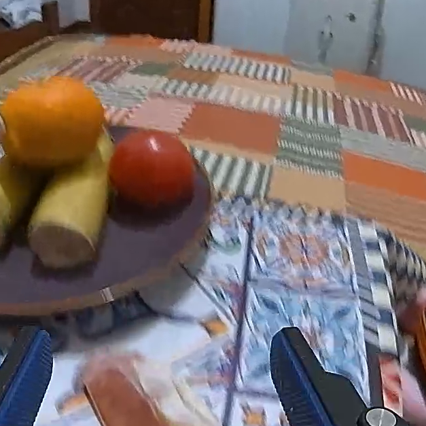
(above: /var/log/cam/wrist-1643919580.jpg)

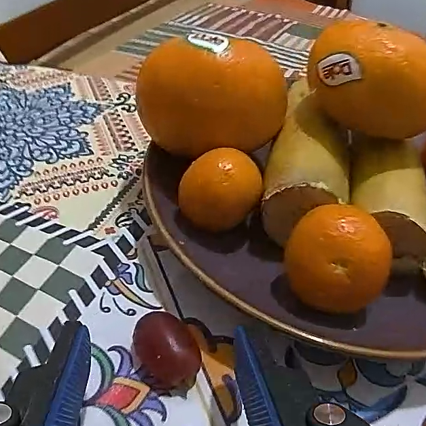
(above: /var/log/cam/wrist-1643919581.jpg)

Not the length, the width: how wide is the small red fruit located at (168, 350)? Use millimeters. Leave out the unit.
24

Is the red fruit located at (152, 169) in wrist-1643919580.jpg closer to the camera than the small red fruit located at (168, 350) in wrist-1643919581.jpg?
Nope.

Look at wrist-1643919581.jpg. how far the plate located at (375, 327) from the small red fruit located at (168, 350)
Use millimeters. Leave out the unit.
73

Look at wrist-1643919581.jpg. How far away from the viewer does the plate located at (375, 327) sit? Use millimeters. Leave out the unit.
130

